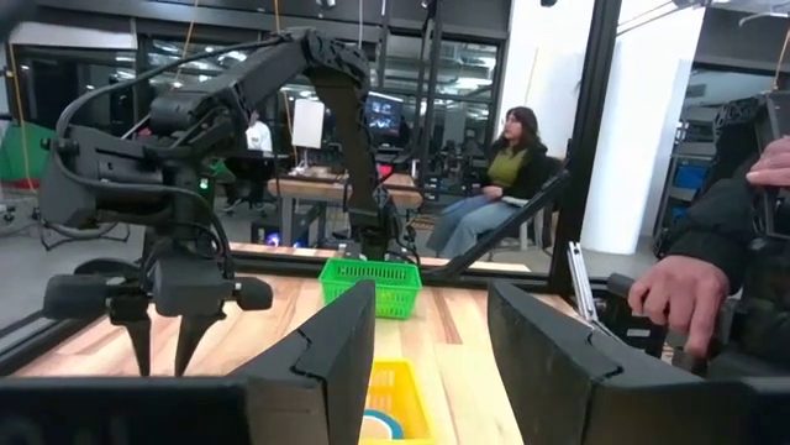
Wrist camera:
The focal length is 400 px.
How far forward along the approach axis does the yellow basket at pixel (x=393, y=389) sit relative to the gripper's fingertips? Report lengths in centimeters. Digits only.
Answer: 21.6
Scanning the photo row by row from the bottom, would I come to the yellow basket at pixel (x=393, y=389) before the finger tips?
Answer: yes
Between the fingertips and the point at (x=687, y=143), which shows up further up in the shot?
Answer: the point at (x=687, y=143)
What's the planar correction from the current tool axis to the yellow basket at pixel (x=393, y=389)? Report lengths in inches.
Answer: left: 0.6; down: 9.0
